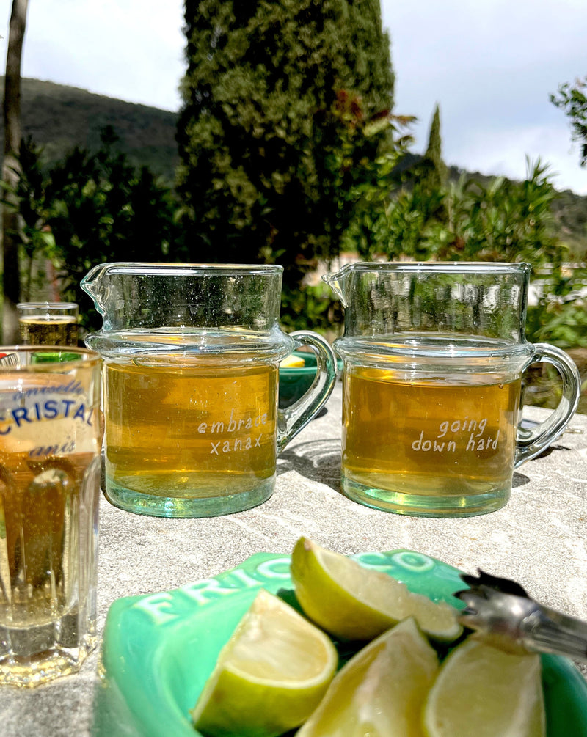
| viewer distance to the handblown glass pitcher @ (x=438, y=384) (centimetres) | 46.7 |
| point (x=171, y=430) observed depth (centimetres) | 45.7 |
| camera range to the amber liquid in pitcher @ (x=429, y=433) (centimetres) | 46.6 |
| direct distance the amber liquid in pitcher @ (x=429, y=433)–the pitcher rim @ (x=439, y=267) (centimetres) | 7.7 |
